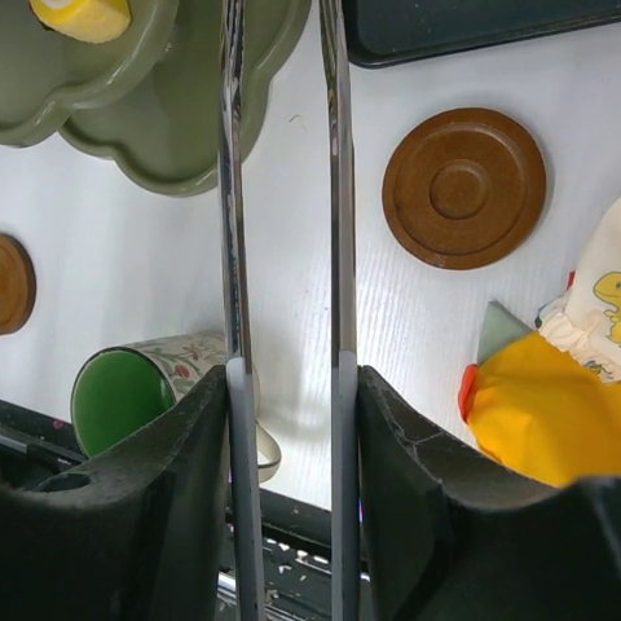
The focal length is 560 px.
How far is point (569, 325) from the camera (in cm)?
31.9
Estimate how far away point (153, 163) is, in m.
0.464
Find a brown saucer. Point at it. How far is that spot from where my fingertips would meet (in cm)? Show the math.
Where the fingertips would meet: pixel (292, 375), depth ≈ 15.0 cm
Brown saucer: pixel (463, 190), depth ≈ 38.3 cm
Forward = object depth − fingertip depth = 38.3 − 15.0 = 23.3 cm
Right of the fingertips ≈ 11.5 cm
Down from the fingertips ≈ -10.0 cm
Distance = √(forward² + right² + down²) = √(23.3² + 11.5² + (-10.0)²) = 27.8 cm
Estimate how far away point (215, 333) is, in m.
0.483
